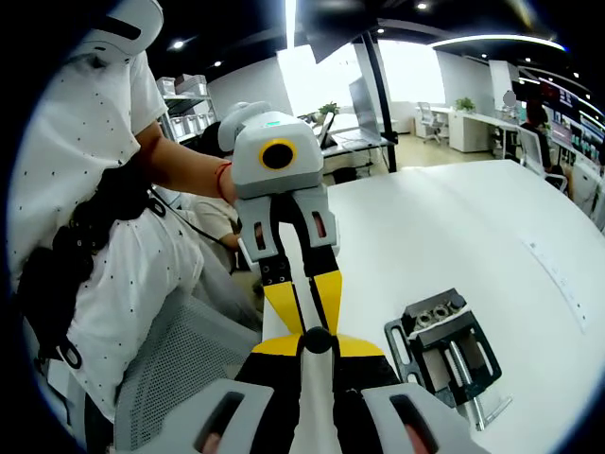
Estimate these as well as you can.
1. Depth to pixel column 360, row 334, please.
~0.255 m
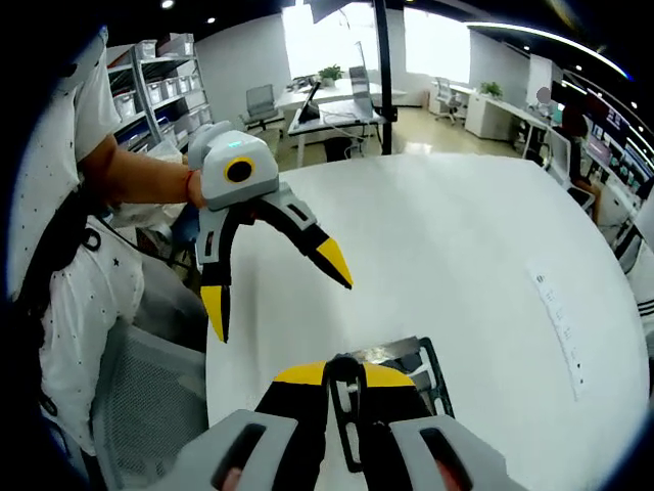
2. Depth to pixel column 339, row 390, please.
~0.229 m
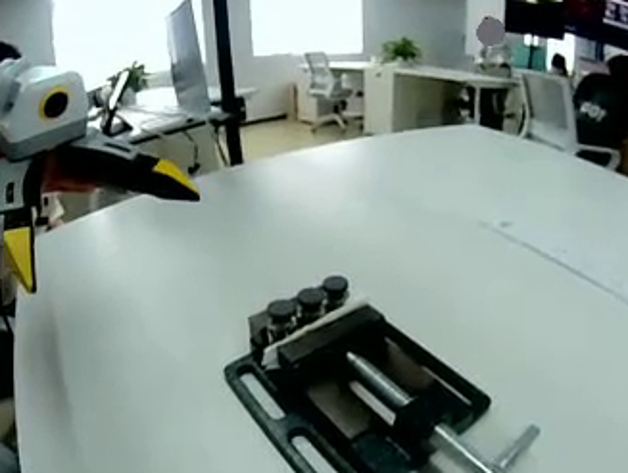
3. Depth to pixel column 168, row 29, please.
~0.920 m
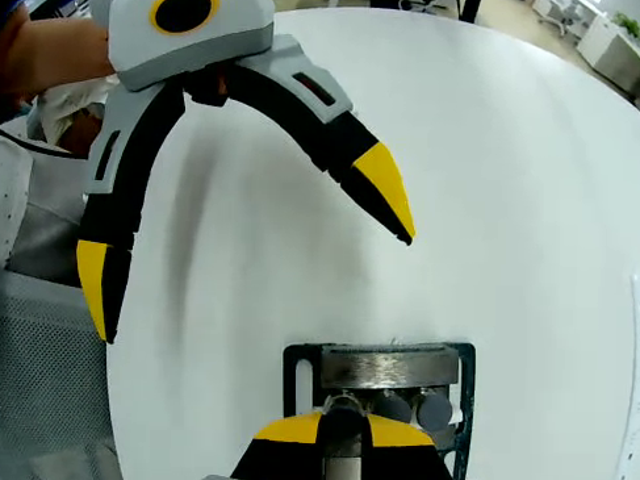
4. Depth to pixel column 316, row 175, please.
~0.232 m
